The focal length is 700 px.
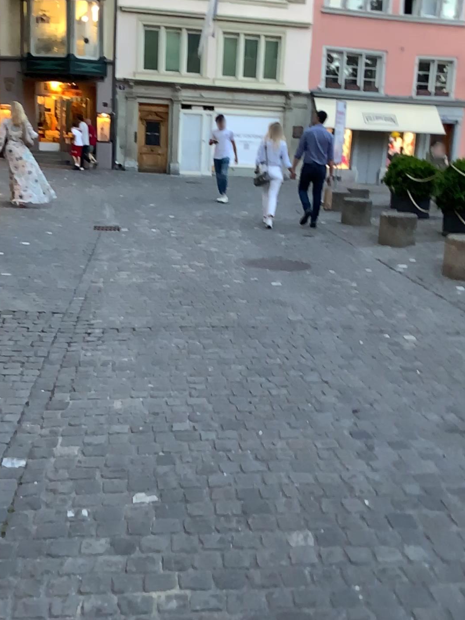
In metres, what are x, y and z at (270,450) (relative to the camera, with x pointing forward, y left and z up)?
(3.03, -0.16, -0.60)

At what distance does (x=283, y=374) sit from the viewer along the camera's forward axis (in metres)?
4.01

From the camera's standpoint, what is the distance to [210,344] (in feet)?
14.8

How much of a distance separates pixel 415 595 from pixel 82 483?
1.27 m

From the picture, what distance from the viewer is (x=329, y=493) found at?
269cm

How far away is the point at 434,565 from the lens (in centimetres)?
227

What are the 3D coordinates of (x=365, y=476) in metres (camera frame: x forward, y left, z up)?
(2.84, -0.53, -0.67)

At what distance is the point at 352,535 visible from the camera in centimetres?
241

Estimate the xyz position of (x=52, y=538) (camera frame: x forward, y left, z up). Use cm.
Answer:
(234, 59, -75)

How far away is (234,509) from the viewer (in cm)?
254

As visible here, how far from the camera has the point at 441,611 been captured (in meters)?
2.06

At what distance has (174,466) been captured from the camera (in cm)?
286

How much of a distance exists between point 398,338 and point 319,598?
3000 millimetres

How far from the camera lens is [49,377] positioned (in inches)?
149
